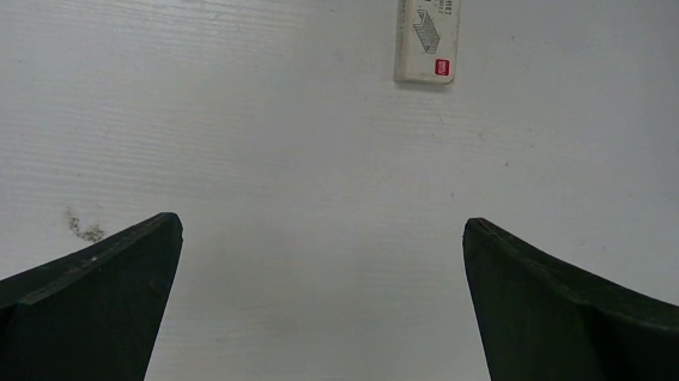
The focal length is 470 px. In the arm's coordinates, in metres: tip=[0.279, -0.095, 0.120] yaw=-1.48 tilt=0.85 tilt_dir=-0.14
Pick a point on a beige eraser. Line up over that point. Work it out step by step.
Beige eraser: pixel (426, 46)
Spot straight below the gripper: (277, 189)
Gap right in the image ≈ 0.076 m
Gap up in the image ≈ 0.076 m
Image right, in the arm's axes = (cos(yaw), sin(yaw)) = (cos(-1.48), sin(-1.48)) = (0.091, -0.996)
Image up, in the arm's axes = (-sin(yaw), cos(yaw)) = (0.996, 0.091)
Move = gap right × image right + gap up × image up = 0.076 × (0.091, -0.996) + 0.076 × (0.996, 0.091) = (0.083, -0.069) m
New position = tip + move = (0.279, -0.095) + (0.083, -0.069) = (0.362, -0.164) m
Distance to move = √(0.083² + (-0.069)²) = 0.108 m
Lined up before the move (within 0.02 m)? 0.108 ≥ 0.02, so no
